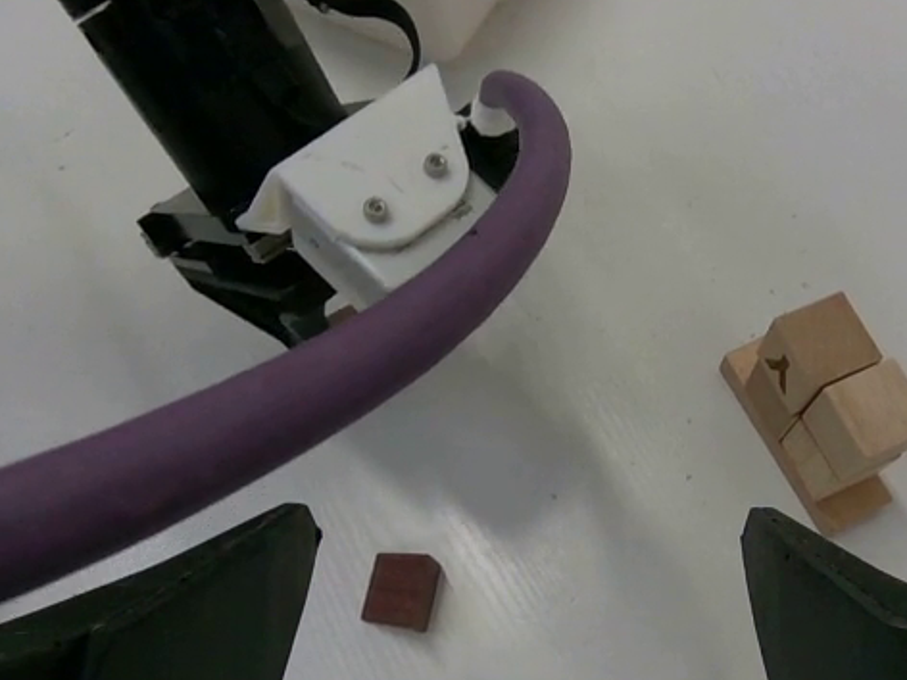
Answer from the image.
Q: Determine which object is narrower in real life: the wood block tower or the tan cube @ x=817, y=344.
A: the tan cube
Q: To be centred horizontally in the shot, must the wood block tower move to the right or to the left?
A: left
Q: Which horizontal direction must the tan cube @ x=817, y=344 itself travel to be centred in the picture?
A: left
